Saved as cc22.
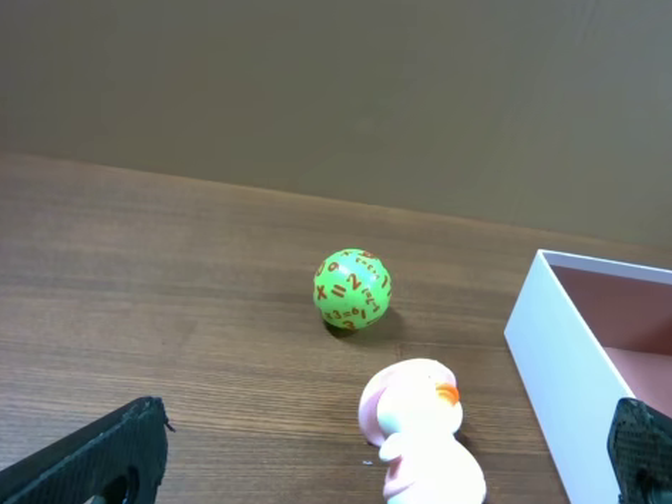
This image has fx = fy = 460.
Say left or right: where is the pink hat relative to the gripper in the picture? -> right
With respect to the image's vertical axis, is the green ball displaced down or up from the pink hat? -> up
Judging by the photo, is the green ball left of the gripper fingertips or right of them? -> left
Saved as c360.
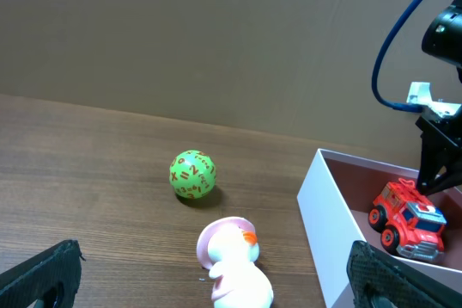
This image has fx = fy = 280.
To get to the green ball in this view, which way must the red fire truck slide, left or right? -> left
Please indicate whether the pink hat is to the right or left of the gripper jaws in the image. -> right
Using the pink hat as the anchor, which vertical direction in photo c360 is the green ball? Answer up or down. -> up
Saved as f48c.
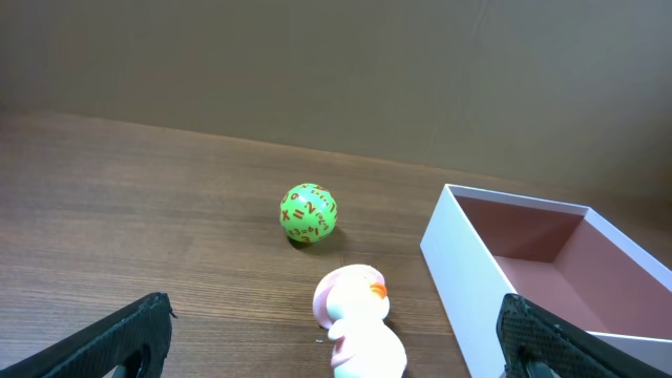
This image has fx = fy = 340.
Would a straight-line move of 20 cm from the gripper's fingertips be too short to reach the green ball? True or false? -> true
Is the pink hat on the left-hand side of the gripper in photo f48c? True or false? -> true
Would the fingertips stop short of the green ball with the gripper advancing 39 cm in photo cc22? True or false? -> false
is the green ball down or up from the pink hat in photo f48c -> up
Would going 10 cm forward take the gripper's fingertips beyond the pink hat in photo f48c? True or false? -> false
